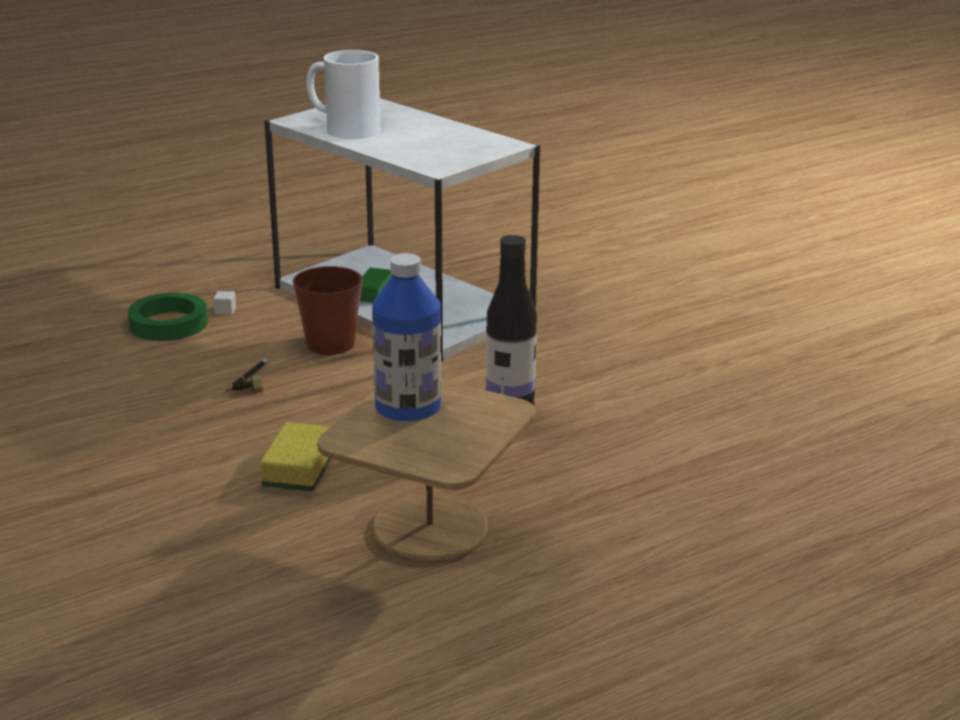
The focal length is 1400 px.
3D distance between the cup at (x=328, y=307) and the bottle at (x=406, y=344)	43cm.
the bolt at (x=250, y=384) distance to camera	176cm.
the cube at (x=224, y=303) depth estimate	196cm.
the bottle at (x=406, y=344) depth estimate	140cm.
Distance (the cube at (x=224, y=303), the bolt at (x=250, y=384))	24cm.
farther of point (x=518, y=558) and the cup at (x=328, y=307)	The cup at (x=328, y=307).
